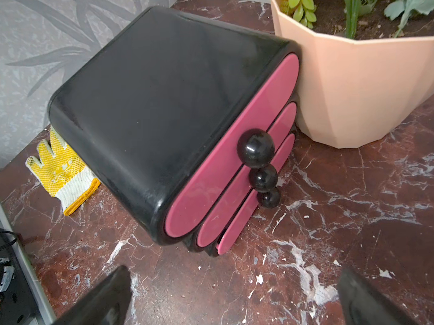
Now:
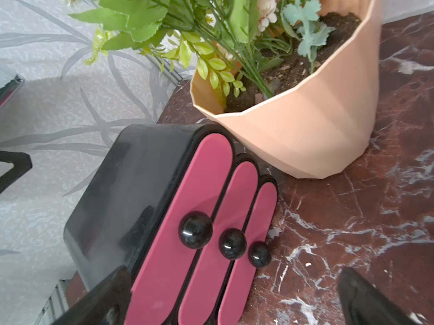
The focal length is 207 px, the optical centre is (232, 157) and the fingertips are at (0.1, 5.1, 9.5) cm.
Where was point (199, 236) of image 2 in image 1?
[260, 156]
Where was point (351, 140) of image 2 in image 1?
[392, 121]
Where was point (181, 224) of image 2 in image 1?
[244, 138]
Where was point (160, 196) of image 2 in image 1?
[238, 97]
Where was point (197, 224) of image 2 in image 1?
[263, 143]
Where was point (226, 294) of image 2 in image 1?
[233, 222]
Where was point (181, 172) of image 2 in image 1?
[261, 80]
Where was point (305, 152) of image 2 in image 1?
[361, 113]
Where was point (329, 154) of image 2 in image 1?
[372, 125]
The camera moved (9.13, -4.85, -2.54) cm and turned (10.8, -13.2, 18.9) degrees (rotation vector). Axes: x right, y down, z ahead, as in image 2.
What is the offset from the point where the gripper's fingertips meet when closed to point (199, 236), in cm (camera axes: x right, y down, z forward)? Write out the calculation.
In image 1: (260, 156)
Lens distortion: small
Without the rotation = (260, 156) rotated by (-10.8, 13.2, -18.9) degrees = (316, 178)
Parallax in x = 316 − 199 = 117 px
Pixels from centre = 316 − 232 = 84 px
Depth = (focal length × move right − pixels from centre × move ahead) / parallax = (207 × 9.13 − 84 × (-2.54)) / 117 = (1889.91 − (-213.36)) / 117 = 2103.27 / 117 = 18.0 cm
Right of the camera ≈ -2.8 cm
Down from the camera ≈ 6.4 cm
Offset = (right, down, depth) − fingertips = (-2.8, 6.4, 18.0) − (0.1, 5.1, 9.5) = (-2.9, 1.3, 8.5) cm
Is that point where the fingertips would close? no
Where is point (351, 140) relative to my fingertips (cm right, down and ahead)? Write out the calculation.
In image 1: (392, 121)
Lens distortion: small
Without the rotation = (392, 121) rotated by (-10.8, 13.2, -18.9) degrees = (455, 89)
Parallax in x = 455 − 351 = 104 px
Pixels from centre = 455 − 232 = 223 px
Depth = (focal length × move right − pixels from centre × move ahead) / parallax = (207 × 9.13 − 223 × (-2.54)) / 104 = (1889.91 − (-566.42)) / 104 = 2456.33 / 104 = 23.6 cm
Right of the camera ≈ 13.6 cm
Down from the camera ≈ -1.8 cm
Offset = (right, down, depth) − fingertips = (13.6, -1.8, 23.6) − (0.1, 5.1, 9.5) = (13.5, -6.9, 14.1) cm
Is that point where the fingertips would close? no
